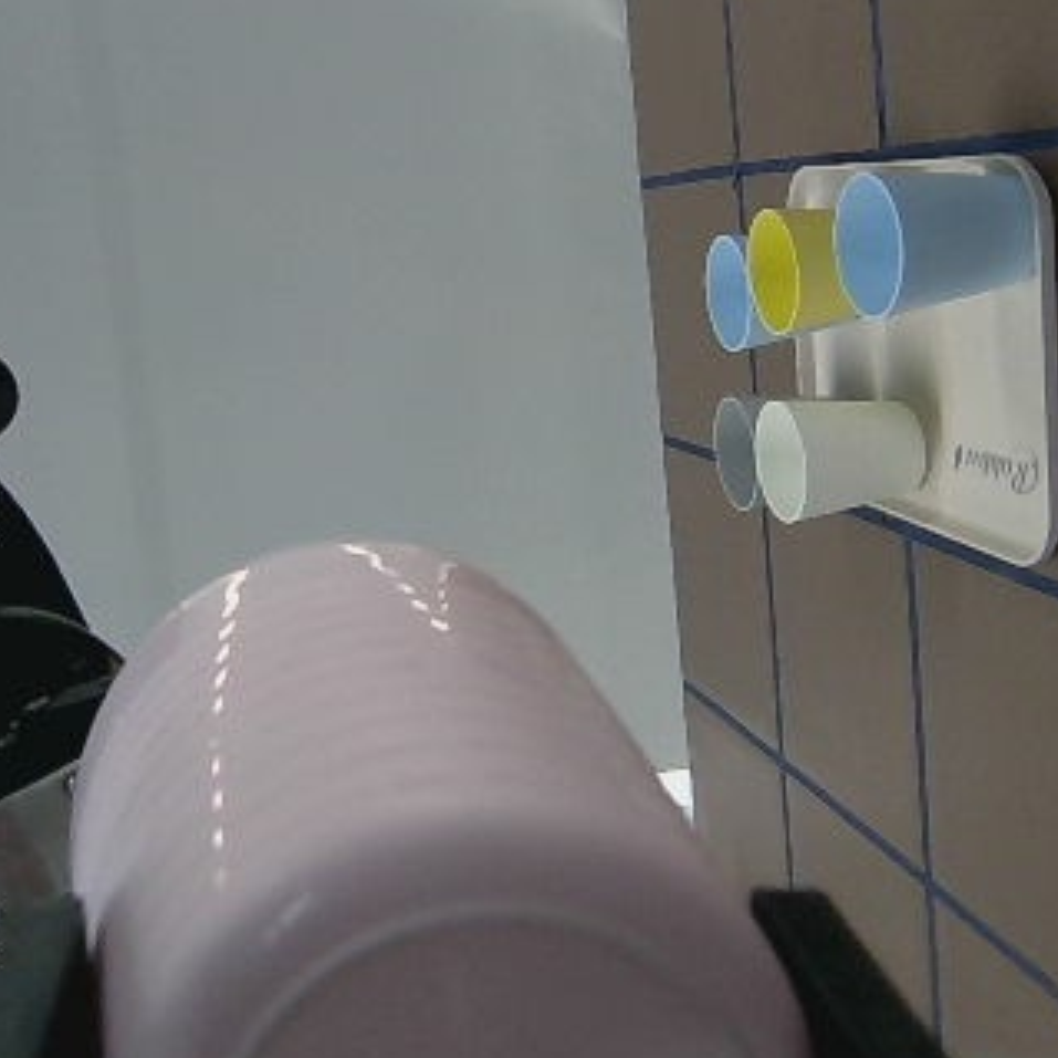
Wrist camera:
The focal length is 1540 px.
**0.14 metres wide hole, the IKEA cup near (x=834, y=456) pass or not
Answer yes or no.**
yes

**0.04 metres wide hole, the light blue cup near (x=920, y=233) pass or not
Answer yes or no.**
no

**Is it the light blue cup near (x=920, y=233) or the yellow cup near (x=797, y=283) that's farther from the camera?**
yellow cup

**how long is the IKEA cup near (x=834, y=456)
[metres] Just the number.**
0.099

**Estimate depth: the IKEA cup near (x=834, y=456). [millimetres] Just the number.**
933

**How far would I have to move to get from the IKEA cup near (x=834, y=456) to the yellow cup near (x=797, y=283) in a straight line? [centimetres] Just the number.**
11.0

